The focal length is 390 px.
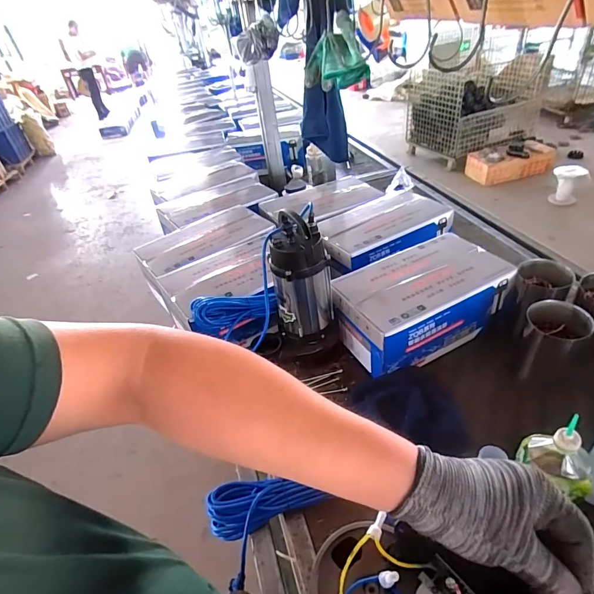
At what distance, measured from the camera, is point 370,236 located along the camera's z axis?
1.108m

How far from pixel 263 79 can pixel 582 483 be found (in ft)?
4.920

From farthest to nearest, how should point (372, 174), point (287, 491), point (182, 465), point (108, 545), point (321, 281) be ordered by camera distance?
1. point (372, 174)
2. point (182, 465)
3. point (321, 281)
4. point (287, 491)
5. point (108, 545)

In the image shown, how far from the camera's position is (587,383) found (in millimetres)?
828

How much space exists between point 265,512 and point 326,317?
450 millimetres

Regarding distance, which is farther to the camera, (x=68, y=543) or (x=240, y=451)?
(x=240, y=451)

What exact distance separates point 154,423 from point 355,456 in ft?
0.579

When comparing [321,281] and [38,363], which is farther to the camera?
[321,281]

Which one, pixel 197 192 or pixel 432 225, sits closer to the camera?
pixel 432 225

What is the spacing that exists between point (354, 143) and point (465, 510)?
2.147 metres

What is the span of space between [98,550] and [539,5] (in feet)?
2.235

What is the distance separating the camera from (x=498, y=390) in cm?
83.0

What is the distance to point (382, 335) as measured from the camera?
0.804m

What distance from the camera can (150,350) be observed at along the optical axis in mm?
328

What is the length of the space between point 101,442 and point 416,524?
1730mm

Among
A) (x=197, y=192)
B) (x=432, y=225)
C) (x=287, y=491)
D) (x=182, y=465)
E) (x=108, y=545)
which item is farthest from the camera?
(x=182, y=465)

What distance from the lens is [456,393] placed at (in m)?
0.862

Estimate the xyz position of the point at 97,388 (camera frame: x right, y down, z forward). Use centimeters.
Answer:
(-15.4, 7.1, 30.2)

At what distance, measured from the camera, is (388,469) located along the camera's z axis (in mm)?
288

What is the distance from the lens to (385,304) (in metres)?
0.869

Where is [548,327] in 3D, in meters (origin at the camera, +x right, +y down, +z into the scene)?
(0.554, 0.069, 0.836)

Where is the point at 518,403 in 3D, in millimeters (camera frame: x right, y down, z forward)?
(471, 227, 802)

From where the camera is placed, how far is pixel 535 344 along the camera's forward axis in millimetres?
839
